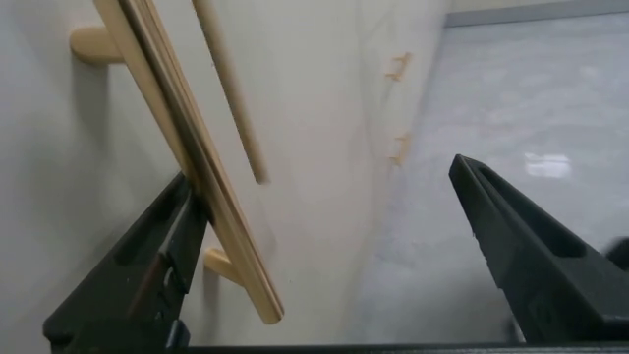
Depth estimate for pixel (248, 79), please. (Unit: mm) 245 mm
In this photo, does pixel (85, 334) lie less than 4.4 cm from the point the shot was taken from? no
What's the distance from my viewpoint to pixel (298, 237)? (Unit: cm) 35.0 cm
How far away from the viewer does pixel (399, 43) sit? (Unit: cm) 83.7 cm
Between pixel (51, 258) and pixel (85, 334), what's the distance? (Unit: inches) 3.8 in
